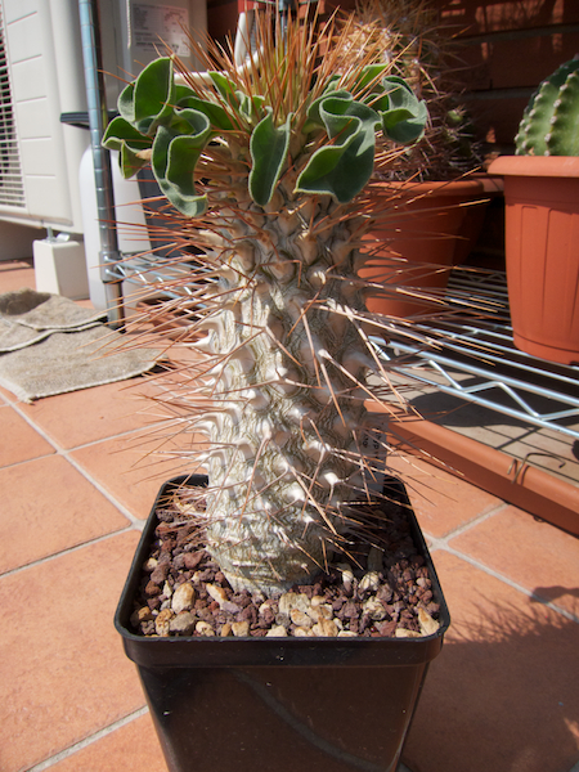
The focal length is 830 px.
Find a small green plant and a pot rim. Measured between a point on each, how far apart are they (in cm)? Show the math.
Small green plant: at (274, 286), depth ≈ 28.1 cm
Pot rim: at (272, 645), depth ≈ 27.2 cm
Gap in the image plane ≈ 11.9 cm
Depth gap = 28.1 - 27.2 = 0.9 cm
Straight-line distance = sqrt(gap in the image plane^2 + depth gap^2) = sqrt(11.9^2 + 0.9^2) = 11.9 cm
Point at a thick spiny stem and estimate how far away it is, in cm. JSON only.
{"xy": [286, 398], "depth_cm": 29.1}
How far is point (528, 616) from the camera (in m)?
0.431
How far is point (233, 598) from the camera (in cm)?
32.2
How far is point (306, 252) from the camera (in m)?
0.277
